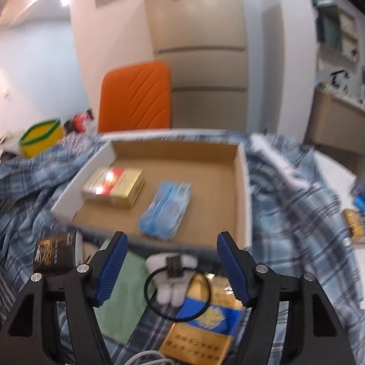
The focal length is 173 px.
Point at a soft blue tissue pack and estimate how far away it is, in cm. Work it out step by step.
Pixel: (165, 209)
Opposite edges: (151, 202), (184, 216)
Size in the image = sqrt((184 - 151)^2 + (216 - 202)^2) = 36 px
True size: about 4.2 cm
Depth = focal length * true size / size in the image = 173 * 4.2 / 36 = 20.2 cm
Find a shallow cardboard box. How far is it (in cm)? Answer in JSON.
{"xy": [242, 179], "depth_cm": 20.3}
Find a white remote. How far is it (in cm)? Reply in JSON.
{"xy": [281, 166], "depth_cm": 22.8}
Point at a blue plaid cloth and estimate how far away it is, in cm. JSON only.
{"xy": [293, 213], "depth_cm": 17.5}
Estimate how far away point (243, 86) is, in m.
0.77
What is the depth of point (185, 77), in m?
0.81
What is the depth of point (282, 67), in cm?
68.8
